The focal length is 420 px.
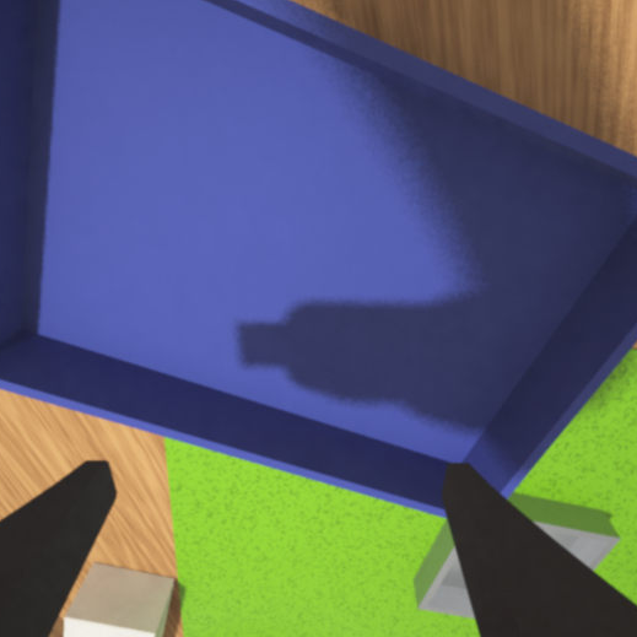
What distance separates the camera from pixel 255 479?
0.784ft

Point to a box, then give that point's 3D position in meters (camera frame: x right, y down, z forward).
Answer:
[117,617], at (-0.123, 0.183, 0.256)

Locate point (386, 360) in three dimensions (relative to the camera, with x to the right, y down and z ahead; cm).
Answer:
(3.2, 2.0, 19.7)

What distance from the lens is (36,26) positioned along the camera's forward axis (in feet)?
0.474

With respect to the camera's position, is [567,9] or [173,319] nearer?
[567,9]

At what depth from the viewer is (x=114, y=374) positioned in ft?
0.632

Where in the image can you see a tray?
(296,237)

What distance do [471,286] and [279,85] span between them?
0.109 metres

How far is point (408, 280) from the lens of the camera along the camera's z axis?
17.9cm

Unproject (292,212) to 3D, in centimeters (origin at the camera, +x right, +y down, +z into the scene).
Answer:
(-1.0, -4.2, 16.8)

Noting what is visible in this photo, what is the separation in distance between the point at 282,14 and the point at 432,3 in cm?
6.1

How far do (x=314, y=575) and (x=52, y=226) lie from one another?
0.835ft

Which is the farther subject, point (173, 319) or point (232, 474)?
point (232, 474)

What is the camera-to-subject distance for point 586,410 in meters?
0.209

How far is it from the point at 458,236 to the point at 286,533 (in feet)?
0.668

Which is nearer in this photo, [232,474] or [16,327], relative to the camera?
[16,327]

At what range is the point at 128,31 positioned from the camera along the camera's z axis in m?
0.144

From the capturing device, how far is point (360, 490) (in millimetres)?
188

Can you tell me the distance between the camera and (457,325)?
187 millimetres
